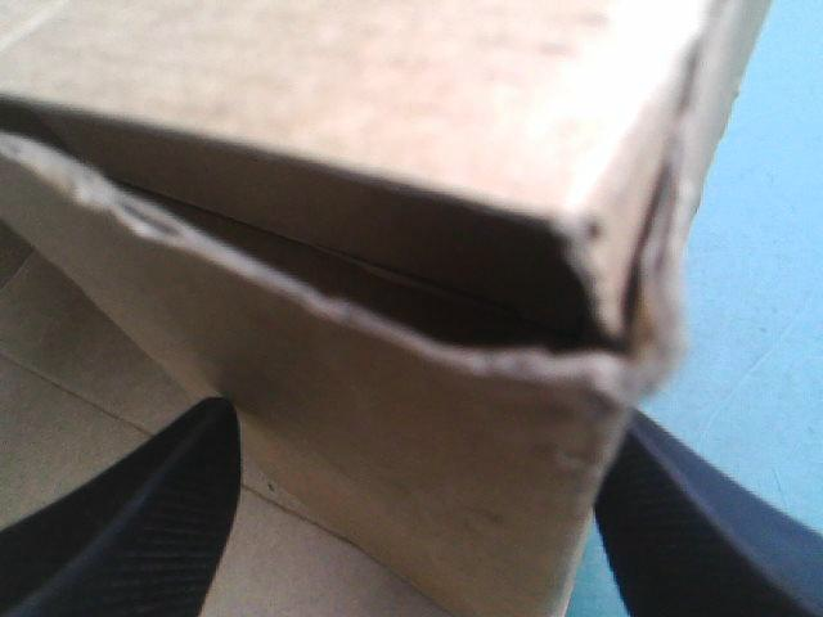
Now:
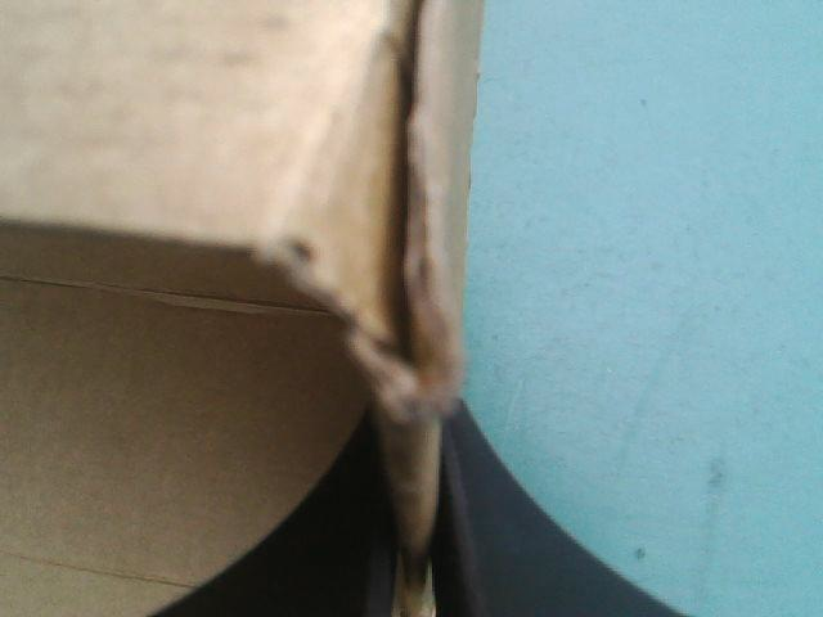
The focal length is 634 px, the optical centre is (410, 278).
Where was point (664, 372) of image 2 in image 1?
out of view
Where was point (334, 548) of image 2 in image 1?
on the gripper
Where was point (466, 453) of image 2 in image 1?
on the gripper
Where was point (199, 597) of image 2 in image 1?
on the gripper
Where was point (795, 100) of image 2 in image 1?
out of view
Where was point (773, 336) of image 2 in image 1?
out of view
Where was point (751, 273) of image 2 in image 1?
out of view
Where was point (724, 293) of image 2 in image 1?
out of view
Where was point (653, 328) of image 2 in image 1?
out of view
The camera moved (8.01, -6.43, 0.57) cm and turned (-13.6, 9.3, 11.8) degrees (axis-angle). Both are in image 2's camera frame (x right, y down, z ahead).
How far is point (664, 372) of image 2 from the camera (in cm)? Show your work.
In image 1: out of view, so can't triangulate
Depth ≈ 23.1 cm
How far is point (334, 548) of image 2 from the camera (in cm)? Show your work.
In image 1: it moves with the camera, so can't triangulate
Depth ≈ 7.2 cm
